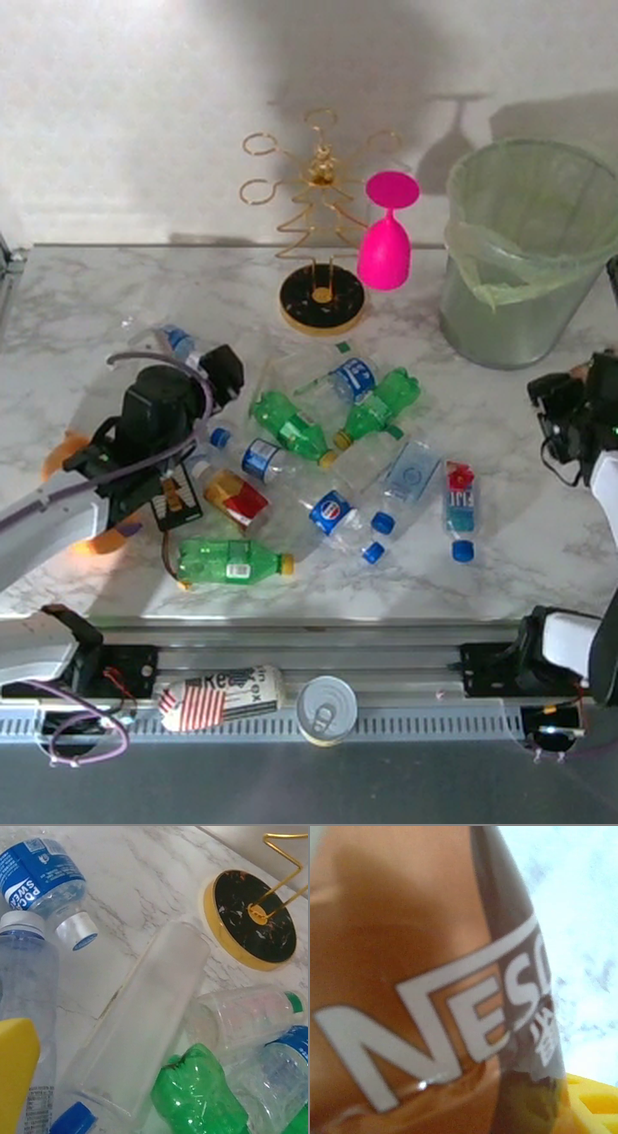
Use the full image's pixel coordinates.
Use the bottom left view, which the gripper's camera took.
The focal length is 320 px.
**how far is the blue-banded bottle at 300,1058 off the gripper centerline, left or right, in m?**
The horizontal offset in the image from the tool tip to the blue-banded bottle at 300,1058 is 0.099 m to the right.

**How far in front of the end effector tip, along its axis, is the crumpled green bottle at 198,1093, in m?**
Projected onto the approach axis, the distance from the fingertips to the crumpled green bottle at 198,1093 comes to 0.082 m.

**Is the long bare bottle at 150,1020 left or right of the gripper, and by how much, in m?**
Centering the tool tip on the long bare bottle at 150,1020 calls for a sideways translation of 0.036 m to the left.

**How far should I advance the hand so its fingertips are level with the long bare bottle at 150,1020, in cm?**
Moving straight along its axis, the tool tip reaches the level of the long bare bottle at 150,1020 after 11.3 cm.

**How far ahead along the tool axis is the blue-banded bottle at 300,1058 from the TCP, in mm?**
Counting only the direction the gripper points, the blue-banded bottle at 300,1058 is ahead of the jaw tips by 140 mm.

